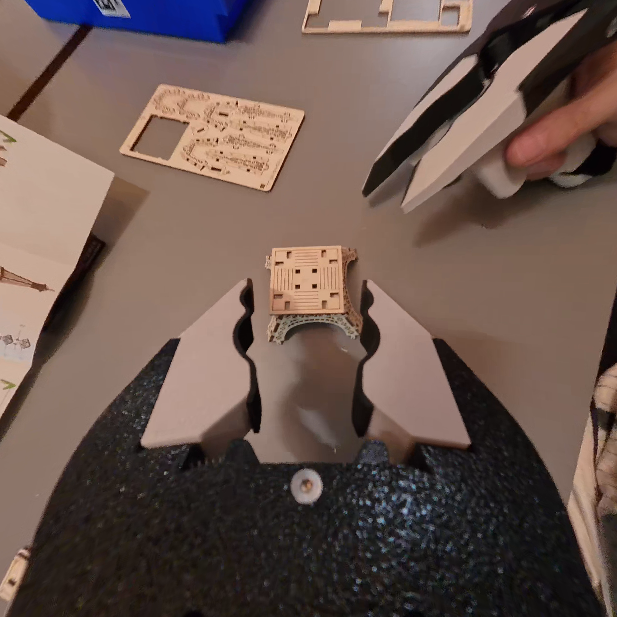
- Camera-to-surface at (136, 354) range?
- 20.5cm
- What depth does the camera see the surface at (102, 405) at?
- 19.8cm
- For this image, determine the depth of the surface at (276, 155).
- 23.6cm
